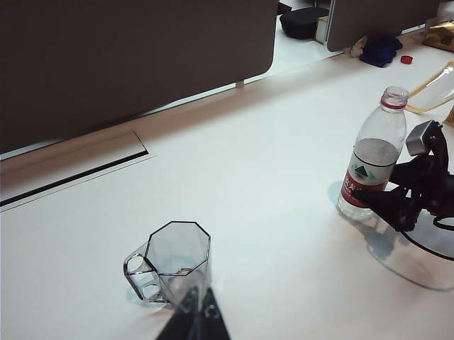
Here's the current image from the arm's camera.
How much left-right adjustment before the fingers are lined up with the mug at pixel <177, 258>?
A: right by 7.4 cm
B: left by 7.4 cm
Answer: B
Would a 20 cm advance of the TCP along its approach vector fall short of the mug at pixel <177, 258>?
A: Yes
B: No
Answer: A
